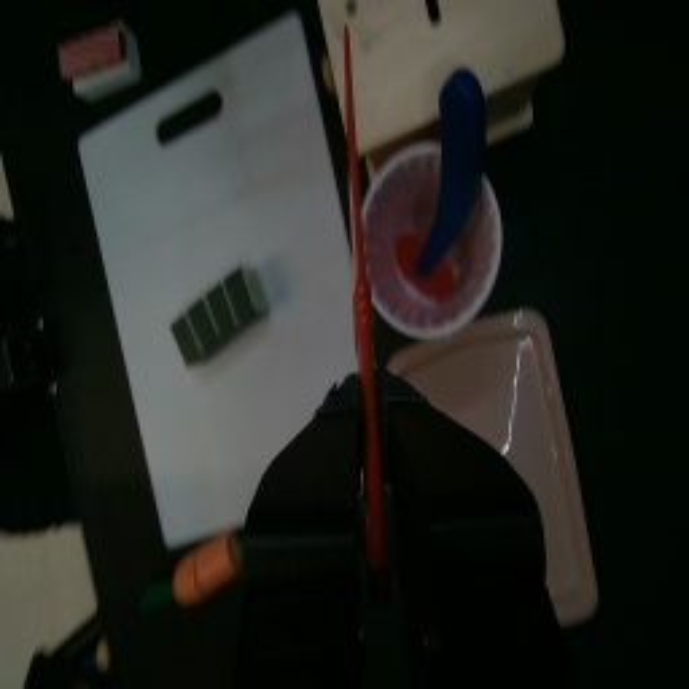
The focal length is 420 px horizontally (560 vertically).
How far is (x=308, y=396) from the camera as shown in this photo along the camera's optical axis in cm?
43.2

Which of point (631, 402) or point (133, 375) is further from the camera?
point (133, 375)

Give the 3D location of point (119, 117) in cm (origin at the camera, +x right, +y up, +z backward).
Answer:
(-25.0, 18.8, -45.8)

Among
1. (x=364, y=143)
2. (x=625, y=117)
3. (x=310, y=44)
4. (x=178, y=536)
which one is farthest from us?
(x=178, y=536)

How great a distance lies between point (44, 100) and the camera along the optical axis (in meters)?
0.48

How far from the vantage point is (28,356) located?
468mm

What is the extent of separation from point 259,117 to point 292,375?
19.9 cm

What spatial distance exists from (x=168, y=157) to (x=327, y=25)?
231 millimetres

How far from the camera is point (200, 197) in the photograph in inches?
17.44

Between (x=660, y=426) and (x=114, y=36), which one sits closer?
(x=660, y=426)

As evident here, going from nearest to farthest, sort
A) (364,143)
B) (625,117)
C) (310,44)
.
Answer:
(364,143), (625,117), (310,44)

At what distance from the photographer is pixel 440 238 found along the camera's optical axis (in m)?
0.32

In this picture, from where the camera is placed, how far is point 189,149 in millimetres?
442

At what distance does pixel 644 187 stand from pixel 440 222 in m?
0.20

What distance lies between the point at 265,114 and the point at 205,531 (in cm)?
34.0

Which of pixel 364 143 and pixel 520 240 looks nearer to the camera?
pixel 364 143

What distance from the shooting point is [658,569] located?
0.37m

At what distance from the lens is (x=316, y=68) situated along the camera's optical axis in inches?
16.21

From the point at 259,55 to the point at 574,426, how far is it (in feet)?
1.33

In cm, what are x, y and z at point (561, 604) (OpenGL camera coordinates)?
(20.1, -18.2, -39.1)

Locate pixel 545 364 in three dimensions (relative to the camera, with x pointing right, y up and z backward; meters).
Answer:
(0.180, -0.013, -0.382)

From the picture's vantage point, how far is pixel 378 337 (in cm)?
41.6

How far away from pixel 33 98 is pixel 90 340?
0.717ft
